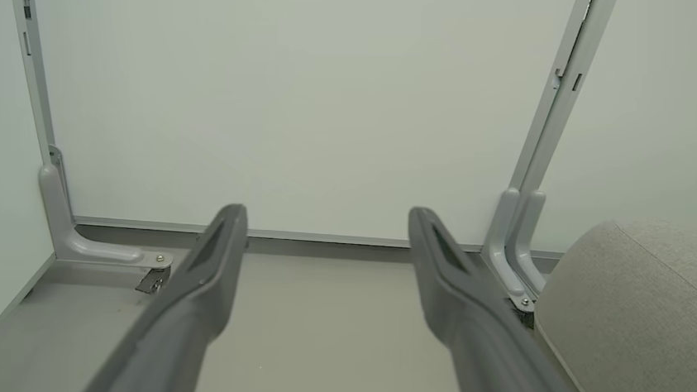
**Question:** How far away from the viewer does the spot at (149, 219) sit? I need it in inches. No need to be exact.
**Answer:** approx. 33 in

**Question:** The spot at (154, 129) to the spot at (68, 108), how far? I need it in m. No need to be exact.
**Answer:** approx. 0.16 m

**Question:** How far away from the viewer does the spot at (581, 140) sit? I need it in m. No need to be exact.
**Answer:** approx. 0.89 m

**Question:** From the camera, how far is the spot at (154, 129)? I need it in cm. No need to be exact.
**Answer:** approx. 75 cm

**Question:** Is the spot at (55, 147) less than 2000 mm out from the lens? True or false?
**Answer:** true

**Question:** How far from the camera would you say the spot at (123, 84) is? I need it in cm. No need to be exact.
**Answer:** approx. 70 cm

